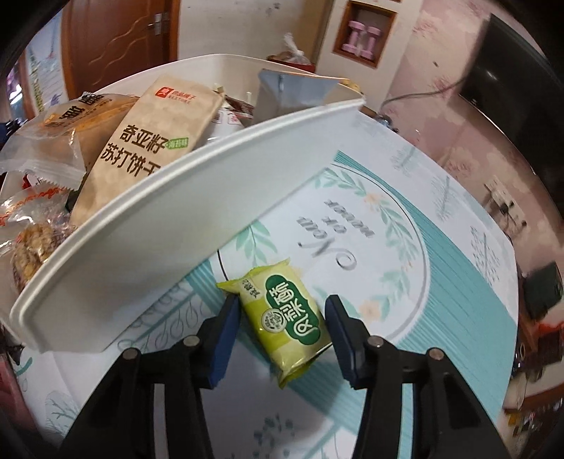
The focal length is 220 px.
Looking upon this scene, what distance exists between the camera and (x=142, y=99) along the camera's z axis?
0.285ft

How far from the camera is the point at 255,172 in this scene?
0.368ft

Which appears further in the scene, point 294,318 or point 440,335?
point 440,335

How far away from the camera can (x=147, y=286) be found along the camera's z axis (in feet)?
0.328

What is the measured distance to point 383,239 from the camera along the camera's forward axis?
0.182 meters

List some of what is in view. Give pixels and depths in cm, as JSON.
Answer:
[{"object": "cracker bag", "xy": [147, 141], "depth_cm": 8.6}, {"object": "small green snack pack", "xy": [285, 318], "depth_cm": 11.1}]

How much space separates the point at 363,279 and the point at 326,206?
0.074 meters

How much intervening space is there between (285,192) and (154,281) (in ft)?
0.384

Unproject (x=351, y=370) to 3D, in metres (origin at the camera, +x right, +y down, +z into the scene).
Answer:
(0.025, 0.046, 0.066)

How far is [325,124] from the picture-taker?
131 millimetres

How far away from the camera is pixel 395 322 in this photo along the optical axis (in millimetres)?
140

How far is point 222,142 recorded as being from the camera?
3.09 inches

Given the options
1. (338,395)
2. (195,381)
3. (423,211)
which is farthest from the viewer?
(423,211)

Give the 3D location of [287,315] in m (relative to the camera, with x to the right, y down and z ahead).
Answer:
(0.003, 0.039, 0.112)

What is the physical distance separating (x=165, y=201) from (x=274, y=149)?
0.212 ft

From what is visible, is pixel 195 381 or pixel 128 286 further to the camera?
pixel 128 286

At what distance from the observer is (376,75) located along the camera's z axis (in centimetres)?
79.4

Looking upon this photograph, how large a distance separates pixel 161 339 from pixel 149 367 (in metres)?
0.056
